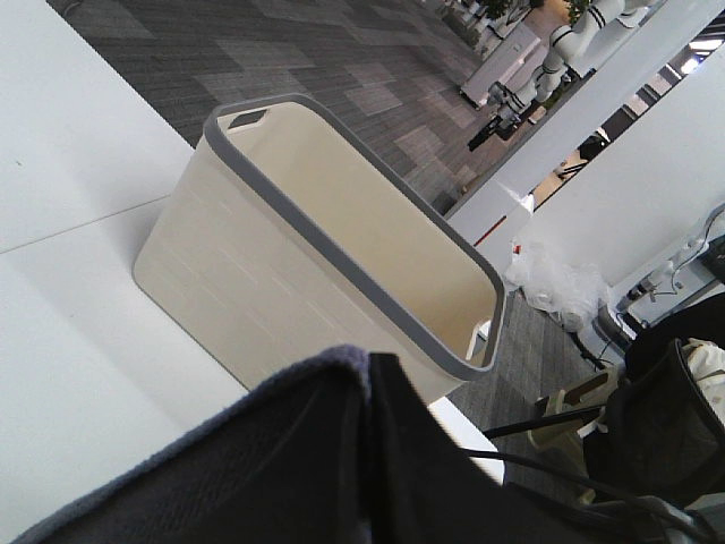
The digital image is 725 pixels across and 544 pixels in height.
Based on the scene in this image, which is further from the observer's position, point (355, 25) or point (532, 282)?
point (355, 25)

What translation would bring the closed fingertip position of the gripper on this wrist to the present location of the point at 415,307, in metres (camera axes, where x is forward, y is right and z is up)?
(0.622, 0.073, -0.049)

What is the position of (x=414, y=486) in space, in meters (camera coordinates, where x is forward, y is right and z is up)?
(0.071, 0.007, -0.030)

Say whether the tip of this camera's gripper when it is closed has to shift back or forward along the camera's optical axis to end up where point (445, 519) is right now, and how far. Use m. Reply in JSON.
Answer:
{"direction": "back", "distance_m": 0.057}

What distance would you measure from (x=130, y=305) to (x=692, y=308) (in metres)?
2.14

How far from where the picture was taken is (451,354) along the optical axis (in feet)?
1.62

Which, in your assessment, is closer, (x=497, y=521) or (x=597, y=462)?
(x=497, y=521)

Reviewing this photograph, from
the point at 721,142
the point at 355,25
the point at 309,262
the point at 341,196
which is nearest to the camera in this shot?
the point at 309,262

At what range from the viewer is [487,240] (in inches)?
84.56

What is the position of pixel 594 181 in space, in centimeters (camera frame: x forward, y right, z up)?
(353.5, 147.1, 41.1)

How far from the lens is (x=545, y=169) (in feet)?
6.92

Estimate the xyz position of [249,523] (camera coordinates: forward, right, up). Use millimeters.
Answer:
(62, -12, -31)

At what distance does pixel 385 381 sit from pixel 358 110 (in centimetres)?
393.7

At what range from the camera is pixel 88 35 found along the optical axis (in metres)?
2.42

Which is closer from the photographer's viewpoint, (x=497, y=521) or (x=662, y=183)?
(x=497, y=521)

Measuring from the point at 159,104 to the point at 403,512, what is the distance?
2.55 metres

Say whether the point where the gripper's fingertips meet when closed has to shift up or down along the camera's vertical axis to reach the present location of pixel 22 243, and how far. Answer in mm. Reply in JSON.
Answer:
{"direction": "up", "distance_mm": 36}

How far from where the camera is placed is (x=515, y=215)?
207.9cm

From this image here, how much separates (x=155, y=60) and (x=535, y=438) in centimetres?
237.6

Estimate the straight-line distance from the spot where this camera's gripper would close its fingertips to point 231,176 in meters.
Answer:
0.41

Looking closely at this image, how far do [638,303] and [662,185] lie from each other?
2.385ft

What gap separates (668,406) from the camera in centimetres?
160.6

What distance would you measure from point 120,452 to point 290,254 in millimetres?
218

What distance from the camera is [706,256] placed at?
3236mm

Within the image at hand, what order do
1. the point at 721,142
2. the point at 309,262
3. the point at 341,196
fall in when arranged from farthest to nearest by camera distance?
the point at 721,142, the point at 341,196, the point at 309,262

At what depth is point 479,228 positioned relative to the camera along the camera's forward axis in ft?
7.05

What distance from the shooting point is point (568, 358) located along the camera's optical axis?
3222 mm
